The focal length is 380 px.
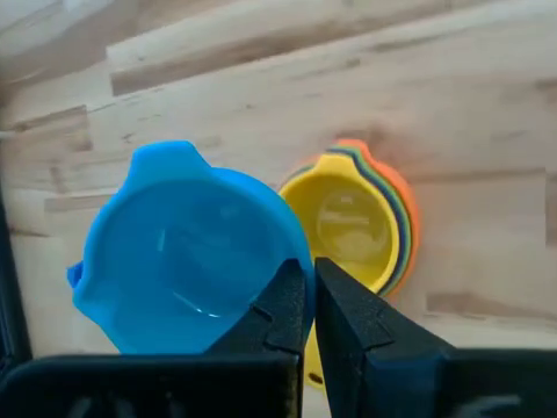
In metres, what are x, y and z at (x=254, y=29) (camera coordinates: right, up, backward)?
(-0.017, 0.127, -0.266)

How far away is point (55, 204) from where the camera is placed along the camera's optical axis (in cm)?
40.6

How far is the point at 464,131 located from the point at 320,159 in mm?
92

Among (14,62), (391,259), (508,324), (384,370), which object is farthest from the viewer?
(14,62)

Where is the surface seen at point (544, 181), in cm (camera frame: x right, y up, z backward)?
(14.3, 1.5, -20.3)

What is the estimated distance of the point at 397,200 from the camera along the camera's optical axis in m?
0.183

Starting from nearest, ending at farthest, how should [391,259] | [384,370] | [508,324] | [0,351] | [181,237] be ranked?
[384,370], [181,237], [391,259], [508,324], [0,351]

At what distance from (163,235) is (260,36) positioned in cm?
19.4

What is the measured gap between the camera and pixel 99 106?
13.79 inches

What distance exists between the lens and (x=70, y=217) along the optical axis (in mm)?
397

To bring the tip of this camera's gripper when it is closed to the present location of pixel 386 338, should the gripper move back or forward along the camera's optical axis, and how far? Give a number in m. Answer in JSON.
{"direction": "back", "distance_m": 0.047}

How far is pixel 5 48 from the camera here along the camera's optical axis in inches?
15.88

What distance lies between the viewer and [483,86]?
8.22 inches

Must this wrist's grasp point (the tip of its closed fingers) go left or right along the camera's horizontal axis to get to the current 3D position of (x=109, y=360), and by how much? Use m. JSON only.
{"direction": "left", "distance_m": 0.025}

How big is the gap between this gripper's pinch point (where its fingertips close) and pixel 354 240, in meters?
0.113

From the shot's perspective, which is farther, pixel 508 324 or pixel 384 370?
pixel 508 324

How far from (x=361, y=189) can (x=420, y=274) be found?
0.086 metres

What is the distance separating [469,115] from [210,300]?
0.178 m

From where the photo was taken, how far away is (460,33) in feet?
0.688

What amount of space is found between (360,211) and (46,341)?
44.7cm

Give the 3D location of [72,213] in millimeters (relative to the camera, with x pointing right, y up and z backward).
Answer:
(-219, -4, -394)

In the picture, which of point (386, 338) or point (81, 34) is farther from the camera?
point (81, 34)

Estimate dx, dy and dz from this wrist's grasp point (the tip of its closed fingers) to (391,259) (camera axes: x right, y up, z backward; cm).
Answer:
(4.6, -0.6, -7.4)

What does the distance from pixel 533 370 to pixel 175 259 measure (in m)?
0.108

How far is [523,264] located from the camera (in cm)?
21.3

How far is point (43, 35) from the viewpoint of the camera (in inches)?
14.62

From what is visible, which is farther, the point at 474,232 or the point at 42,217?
the point at 42,217
